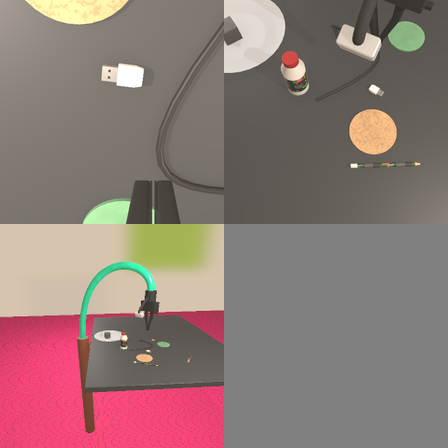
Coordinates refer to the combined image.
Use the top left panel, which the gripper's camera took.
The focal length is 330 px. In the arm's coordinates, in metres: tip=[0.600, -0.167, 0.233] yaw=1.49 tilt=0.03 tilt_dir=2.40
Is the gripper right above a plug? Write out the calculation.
Plug: at (123, 75)
Going straight down, the gripper lands at: (149, 77)
Gap right in the image ~ -0.019 m
Gap up in the image ~ 0.004 m
Image right, in the arm's axes = (cos(yaw), sin(yaw)) = (cos(1.49), sin(1.49)) = (0.081, 0.997)
Image up, in the arm's axes = (-sin(yaw), cos(yaw)) = (-0.997, 0.081)
Move = gap right * image right + gap up * image up = -0.019 * (0.081, 0.997) + 0.004 * (-0.997, 0.081) = (-0.006, -0.019) m
Target = tip + move = (0.600, -0.167) + (-0.006, -0.019) = (0.594, -0.186) m
Length of the move = sqrt((-0.006)**2 + (-0.019)**2) = 0.01992 m
Lined up (within 0.02 m)? 0.01992 < 0.02, so yes
